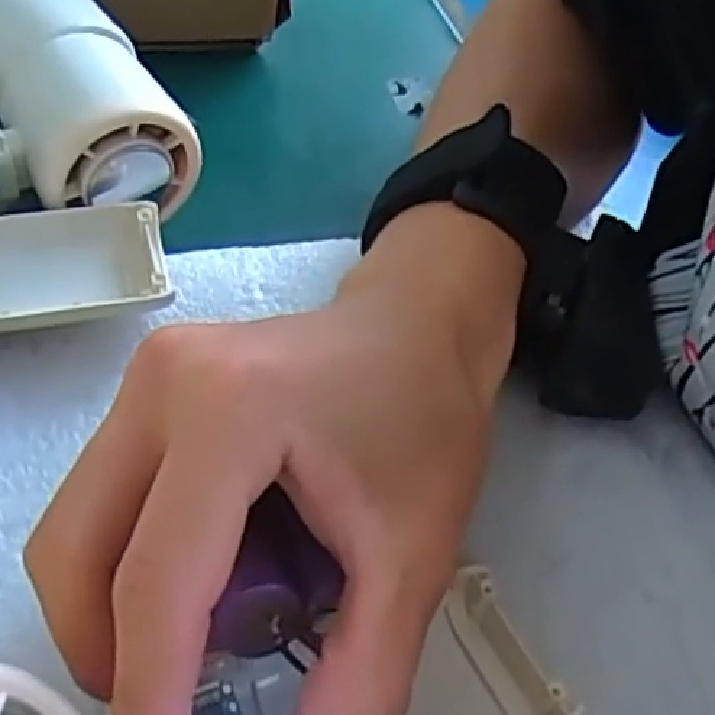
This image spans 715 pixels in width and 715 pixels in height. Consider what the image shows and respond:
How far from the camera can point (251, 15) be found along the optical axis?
408mm

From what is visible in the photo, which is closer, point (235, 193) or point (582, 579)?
point (582, 579)

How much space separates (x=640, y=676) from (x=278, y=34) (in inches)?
11.81

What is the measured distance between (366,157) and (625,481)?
0.559ft

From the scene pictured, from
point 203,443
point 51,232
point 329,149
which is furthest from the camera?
point 329,149

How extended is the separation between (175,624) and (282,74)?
297 mm

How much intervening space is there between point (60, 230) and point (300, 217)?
8.8 centimetres

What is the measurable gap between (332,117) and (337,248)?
9.1 cm

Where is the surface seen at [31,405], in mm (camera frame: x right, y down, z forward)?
(-95, 14, 275)

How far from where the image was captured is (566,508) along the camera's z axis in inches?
11.05

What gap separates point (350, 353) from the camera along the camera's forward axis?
0.203 metres

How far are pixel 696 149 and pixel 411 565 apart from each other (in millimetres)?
193

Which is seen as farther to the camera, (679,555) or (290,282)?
(290,282)

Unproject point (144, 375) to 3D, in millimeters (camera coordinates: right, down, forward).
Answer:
(-45, 3, 197)

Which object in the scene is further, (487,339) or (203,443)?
(487,339)

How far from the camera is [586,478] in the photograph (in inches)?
11.31

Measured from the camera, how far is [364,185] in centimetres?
37.2

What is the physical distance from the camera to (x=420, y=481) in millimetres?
199

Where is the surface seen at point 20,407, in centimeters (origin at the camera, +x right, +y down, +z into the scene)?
(-9.8, 1.4, 27.4)

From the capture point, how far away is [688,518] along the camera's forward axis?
27.6 centimetres

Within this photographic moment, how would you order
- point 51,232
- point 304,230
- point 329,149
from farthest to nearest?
point 329,149, point 304,230, point 51,232

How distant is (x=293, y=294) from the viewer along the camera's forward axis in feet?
1.043

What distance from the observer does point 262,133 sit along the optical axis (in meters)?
0.382
